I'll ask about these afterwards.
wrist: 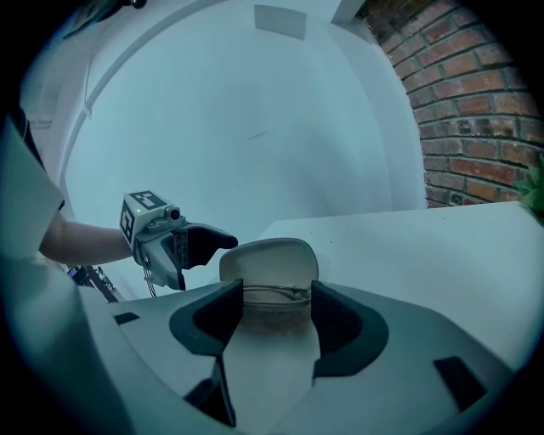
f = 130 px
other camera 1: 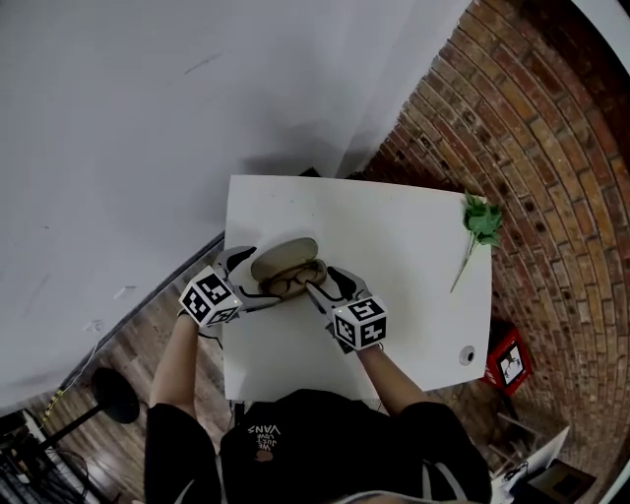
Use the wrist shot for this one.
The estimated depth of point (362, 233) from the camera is 218 mm.
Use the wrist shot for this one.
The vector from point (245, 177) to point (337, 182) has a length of 372 mm.
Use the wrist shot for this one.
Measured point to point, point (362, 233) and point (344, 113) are 470 mm apart.
